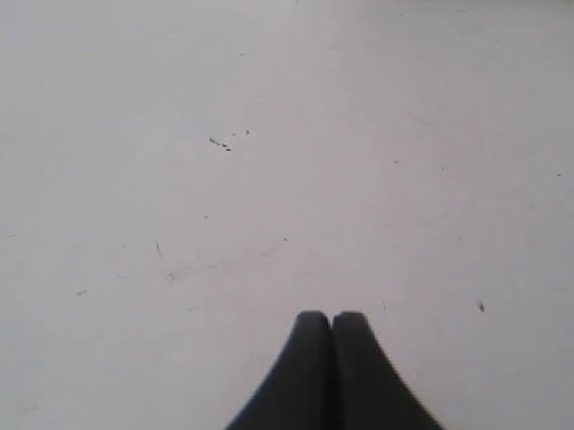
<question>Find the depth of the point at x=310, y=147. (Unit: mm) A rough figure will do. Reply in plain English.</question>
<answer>The depth is 311 mm.</answer>
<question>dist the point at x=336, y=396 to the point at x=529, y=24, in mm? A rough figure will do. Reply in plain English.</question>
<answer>Looks like 374 mm.</answer>
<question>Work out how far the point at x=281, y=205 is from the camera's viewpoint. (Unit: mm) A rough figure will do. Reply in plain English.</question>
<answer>The depth is 284 mm.</answer>
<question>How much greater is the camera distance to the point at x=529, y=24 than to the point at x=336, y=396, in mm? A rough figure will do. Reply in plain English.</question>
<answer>305 mm more distance.</answer>
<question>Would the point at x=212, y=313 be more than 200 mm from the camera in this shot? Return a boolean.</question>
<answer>true</answer>
